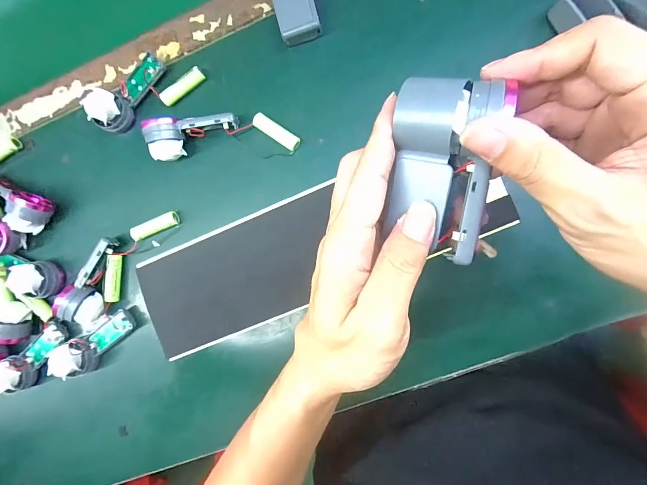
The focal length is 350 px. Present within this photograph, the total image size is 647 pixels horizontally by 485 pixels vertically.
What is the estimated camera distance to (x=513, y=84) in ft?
0.531

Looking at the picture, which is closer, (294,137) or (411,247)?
(411,247)

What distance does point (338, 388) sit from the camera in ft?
0.646

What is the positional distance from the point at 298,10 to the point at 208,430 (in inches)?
16.64

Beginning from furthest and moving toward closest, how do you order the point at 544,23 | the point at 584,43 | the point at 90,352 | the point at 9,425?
the point at 9,425, the point at 90,352, the point at 544,23, the point at 584,43

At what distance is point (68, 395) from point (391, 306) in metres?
0.423

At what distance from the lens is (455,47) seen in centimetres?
33.6

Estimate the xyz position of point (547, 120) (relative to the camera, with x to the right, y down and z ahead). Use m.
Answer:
(0.119, -0.065, 0.189)

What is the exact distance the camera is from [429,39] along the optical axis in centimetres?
34.0

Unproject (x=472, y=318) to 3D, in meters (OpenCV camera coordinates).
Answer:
(0.144, 0.074, 0.343)

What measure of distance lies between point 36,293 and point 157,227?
0.488 feet

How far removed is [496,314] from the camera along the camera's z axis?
336 millimetres

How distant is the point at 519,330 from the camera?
32.9 cm

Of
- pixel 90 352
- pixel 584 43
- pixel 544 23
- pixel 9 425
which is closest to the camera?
pixel 584 43

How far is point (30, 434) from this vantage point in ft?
1.343

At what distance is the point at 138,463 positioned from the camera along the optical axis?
1.262ft

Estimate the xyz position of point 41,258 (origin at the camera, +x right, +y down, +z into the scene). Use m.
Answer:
(-0.322, 0.018, 0.405)

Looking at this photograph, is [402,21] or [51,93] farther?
[51,93]

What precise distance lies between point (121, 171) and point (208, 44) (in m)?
0.168

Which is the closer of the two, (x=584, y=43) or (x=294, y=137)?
(x=584, y=43)

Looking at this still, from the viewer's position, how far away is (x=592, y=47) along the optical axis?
144 millimetres

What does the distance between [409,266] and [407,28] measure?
279 millimetres

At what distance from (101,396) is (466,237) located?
1.381 feet
